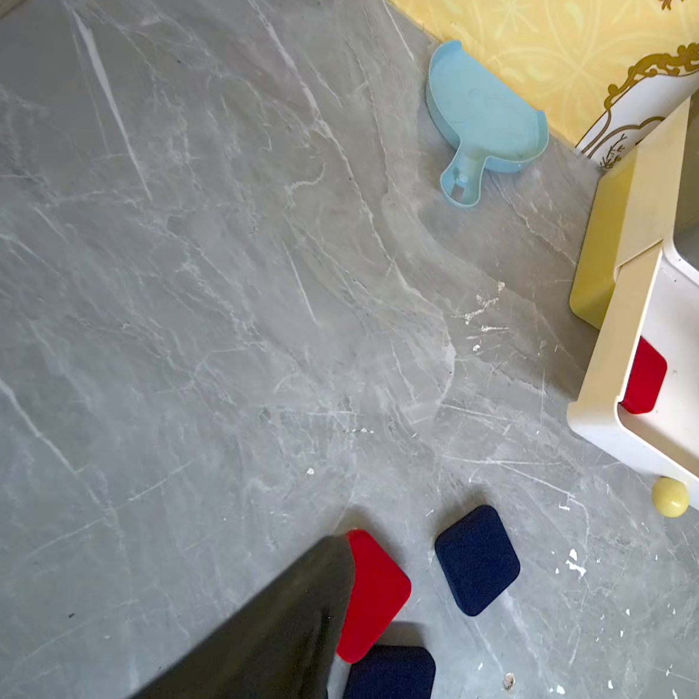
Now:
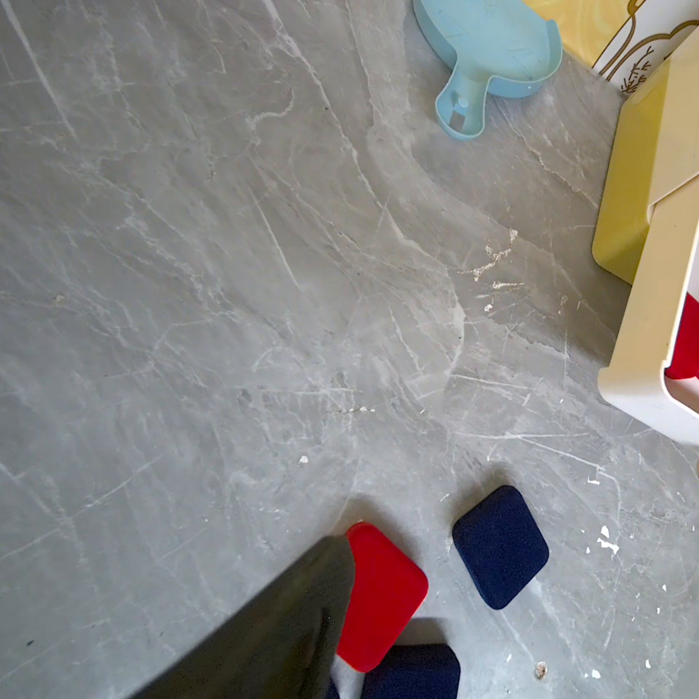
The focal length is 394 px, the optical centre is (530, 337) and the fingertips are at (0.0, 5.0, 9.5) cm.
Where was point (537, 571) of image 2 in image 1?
[509, 585]
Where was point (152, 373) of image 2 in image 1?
[192, 390]
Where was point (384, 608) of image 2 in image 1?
[371, 606]
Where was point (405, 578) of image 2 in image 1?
[392, 580]
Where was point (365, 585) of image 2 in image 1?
[357, 584]
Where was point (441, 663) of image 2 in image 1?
[418, 660]
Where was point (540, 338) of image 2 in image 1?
[520, 376]
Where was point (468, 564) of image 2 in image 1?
[447, 574]
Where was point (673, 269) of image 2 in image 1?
[629, 322]
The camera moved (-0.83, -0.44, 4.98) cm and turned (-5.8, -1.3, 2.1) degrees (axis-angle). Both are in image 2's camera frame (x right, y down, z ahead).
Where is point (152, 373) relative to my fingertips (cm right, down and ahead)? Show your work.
In image 1: (192, 390)
Lens distortion: small
With the camera's turn undone = (192, 390) rotated by (5.8, 1.3, -2.1) degrees = (212, 361)
Shift in x = 212 - 152 = 60 px
Pixels from centre = 212 - 530 = -318 px
Depth = (focal length · move right - pixels from centre · move ahead) / shift = (394 · (-0.83) - (-318) · 4.98) / 60 = (-327.02 - (-1583.64)) / 60 = 1256.62 / 60 = 20.9 cm
Right of the camera ≈ -20.2 cm
Down from the camera ≈ 1.8 cm
Offset = (right, down, depth) - fingertips = (-20.2, 1.8, 20.9) - (0.0, 5.0, 9.5) = (-20.2, -3.2, 11.4) cm
Between the fingers? no
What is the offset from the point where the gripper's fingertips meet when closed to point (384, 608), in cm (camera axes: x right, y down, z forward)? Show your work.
In image 1: (371, 606)
Lens distortion: small
With the camera's turn undone = (371, 606) rotated by (5.8, 1.3, -2.1) degrees = (399, 554)
Shift in y = 554 - 608 = -54 px
Pixels from centre = 554 - 337 = 217 px
Depth = (focal length · move down - pixels from centre · move ahead) / shift = (394 · (-0.44) - 217 · 4.98) / (-54) = (-173.36 - 1080.66) / (-54) = -1254.02 / (-54) = 23.2 cm
Right of the camera ≈ -8.6 cm
Down from the camera ≈ 15.0 cm
Offset = (right, down, depth) - fingertips = (-8.6, 15.0, 23.2) - (0.0, 5.0, 9.5) = (-8.6, 10.0, 13.7) cm
Between the fingers? no
